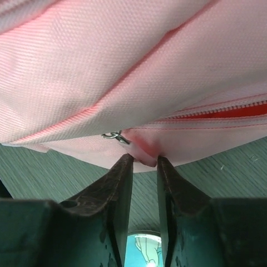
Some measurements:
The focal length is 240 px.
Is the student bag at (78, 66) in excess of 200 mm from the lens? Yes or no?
no
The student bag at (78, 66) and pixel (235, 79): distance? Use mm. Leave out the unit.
48
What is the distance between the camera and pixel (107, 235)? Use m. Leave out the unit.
0.066
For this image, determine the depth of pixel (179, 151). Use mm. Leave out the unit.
149
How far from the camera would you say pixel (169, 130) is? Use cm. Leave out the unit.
13.5
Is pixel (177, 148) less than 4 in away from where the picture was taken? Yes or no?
no
